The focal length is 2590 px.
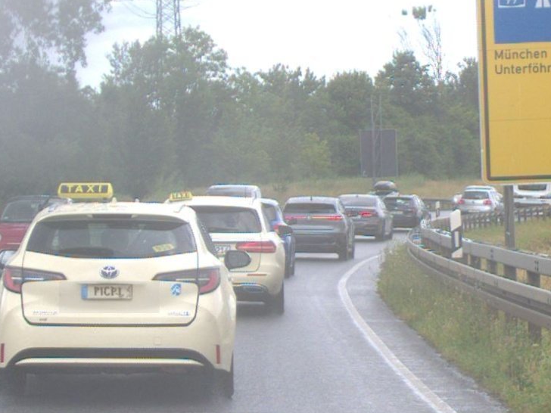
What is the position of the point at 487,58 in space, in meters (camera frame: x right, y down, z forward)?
(3.15, -2.18, 38.68)

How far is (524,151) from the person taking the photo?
38.7 meters

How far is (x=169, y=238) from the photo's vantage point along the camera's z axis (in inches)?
723

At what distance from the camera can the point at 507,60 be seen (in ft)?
127

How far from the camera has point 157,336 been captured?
17782 mm

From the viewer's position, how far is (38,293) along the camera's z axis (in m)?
17.8

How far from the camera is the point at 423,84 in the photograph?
38791 millimetres

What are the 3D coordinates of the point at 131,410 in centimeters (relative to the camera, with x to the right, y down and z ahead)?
(-100, 140, 1792)

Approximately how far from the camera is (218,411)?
18.1 meters

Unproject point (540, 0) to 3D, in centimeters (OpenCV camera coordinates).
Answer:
(392, -303, 3865)

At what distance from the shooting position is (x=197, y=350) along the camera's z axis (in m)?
17.7

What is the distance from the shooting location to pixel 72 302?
58.3 feet
